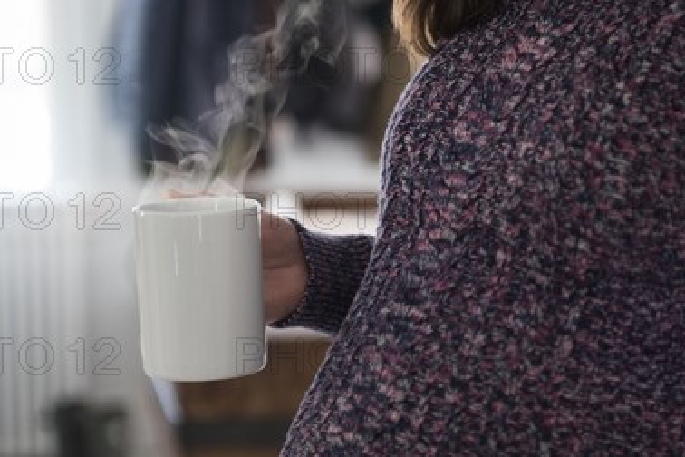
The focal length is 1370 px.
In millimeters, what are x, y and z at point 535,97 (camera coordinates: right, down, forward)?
(115, -78, 815)

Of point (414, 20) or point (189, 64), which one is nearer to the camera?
point (414, 20)

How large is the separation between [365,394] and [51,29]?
2.69 meters

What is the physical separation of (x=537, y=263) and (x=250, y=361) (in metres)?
0.31

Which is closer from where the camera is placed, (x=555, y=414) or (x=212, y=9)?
(x=555, y=414)

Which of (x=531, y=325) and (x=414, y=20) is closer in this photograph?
(x=531, y=325)

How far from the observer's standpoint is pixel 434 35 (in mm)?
973

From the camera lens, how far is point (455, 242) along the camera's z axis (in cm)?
84

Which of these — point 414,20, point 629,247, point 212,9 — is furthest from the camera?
point 212,9

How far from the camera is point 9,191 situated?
3357mm

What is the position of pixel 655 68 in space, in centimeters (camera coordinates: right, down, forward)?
(18, -9, 77)

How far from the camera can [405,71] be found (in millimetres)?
3278

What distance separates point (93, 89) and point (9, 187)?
31cm

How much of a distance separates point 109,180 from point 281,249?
2.34 meters

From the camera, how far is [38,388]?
11.3 feet

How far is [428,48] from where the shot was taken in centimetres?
102

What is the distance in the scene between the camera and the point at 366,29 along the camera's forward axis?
313cm

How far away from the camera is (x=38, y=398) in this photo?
3.45m

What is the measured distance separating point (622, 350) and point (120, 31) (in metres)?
2.57

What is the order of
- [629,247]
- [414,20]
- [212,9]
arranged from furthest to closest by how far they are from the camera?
[212,9] > [414,20] > [629,247]

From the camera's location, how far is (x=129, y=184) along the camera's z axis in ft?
11.2

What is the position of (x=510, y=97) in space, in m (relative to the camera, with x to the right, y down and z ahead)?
(0.10, -0.08, 0.83)

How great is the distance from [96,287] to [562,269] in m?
2.73
